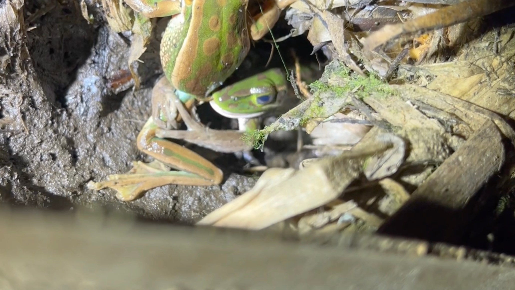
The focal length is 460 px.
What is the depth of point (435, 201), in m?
0.203
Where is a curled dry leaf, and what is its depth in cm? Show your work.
Location: (302, 187)
Edges: (201, 224), (394, 146)
Size in the image = √((394 − 201)² + (224 − 146)²) = 208 px
Real size ≈ 8.0 cm
Distance = focal length × real size / size in the image = 460 × 8.0 / 208 = 17.7 cm
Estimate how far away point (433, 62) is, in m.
0.251
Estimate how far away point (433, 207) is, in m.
0.201
